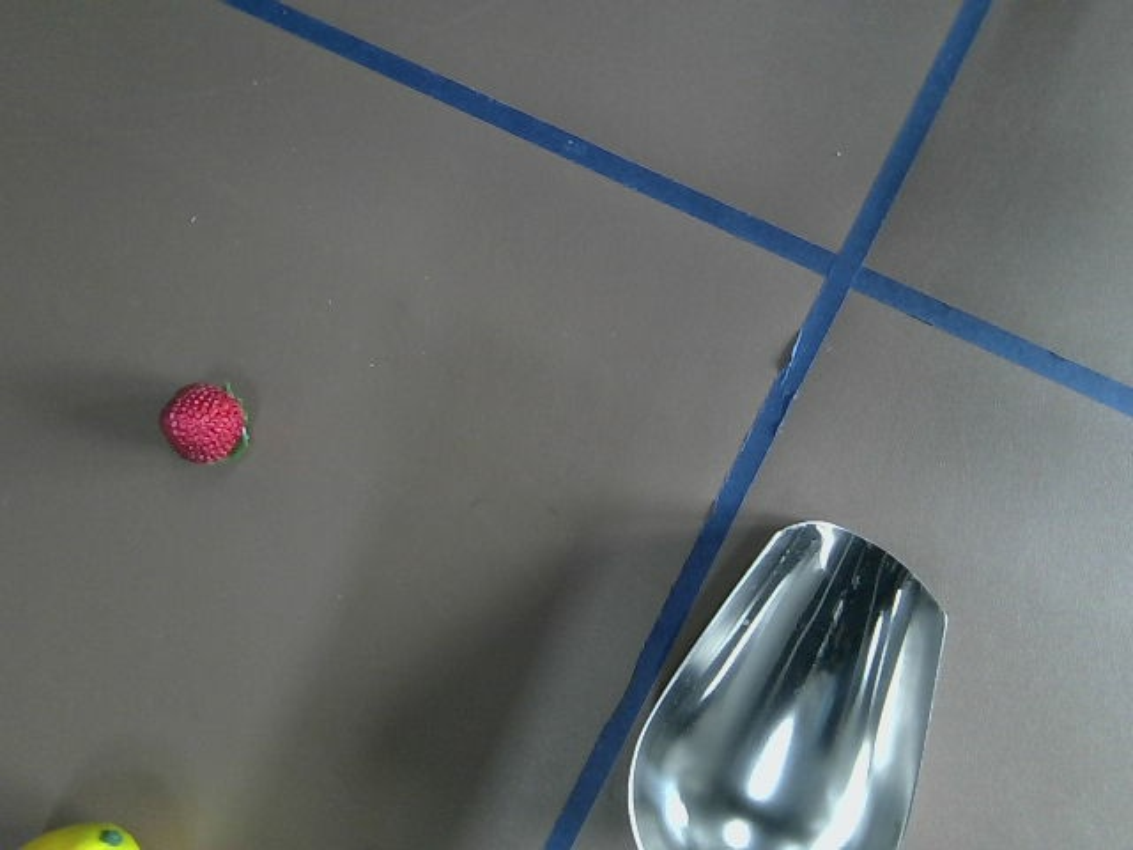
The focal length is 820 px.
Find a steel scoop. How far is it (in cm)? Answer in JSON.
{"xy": [797, 707], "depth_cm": 30.1}
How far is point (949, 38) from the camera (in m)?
0.322
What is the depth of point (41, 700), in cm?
35.2
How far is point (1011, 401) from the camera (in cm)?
31.6
